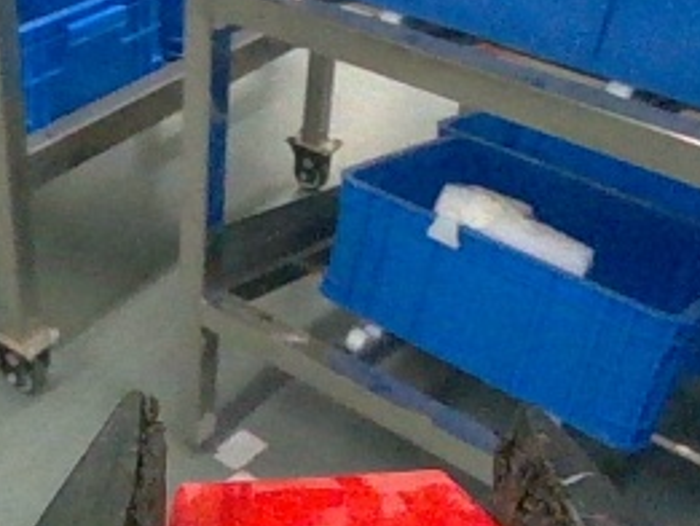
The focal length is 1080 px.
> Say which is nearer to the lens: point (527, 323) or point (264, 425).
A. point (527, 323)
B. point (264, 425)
A.
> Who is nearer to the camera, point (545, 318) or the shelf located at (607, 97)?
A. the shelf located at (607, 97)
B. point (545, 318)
A.
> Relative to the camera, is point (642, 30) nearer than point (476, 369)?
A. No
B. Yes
B.
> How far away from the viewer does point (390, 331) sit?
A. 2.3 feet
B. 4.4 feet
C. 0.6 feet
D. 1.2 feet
B.
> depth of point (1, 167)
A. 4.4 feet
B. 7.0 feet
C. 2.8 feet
A.
